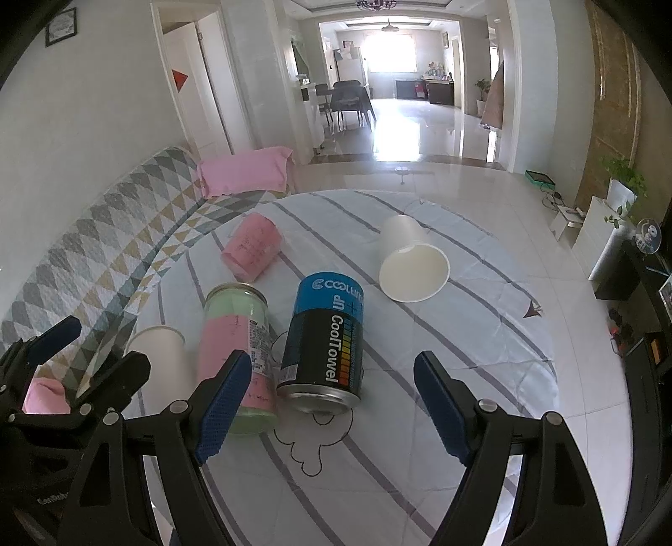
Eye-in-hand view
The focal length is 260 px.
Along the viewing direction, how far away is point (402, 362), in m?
Roughly 0.220 meters.

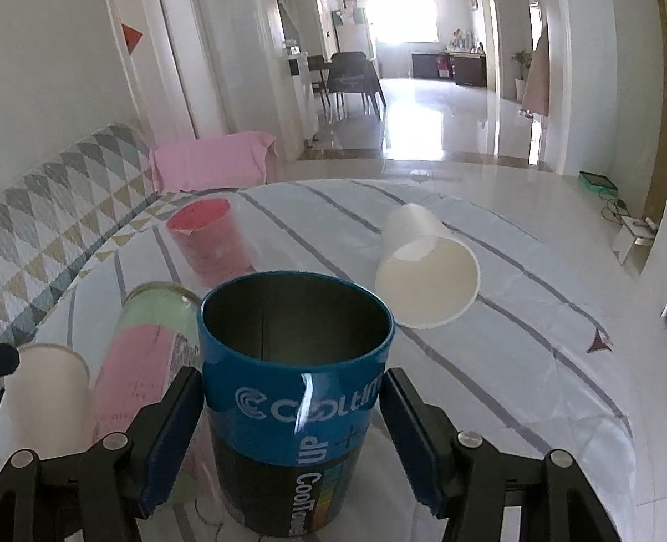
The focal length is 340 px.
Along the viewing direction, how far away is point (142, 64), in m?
Roughly 1.899 meters.

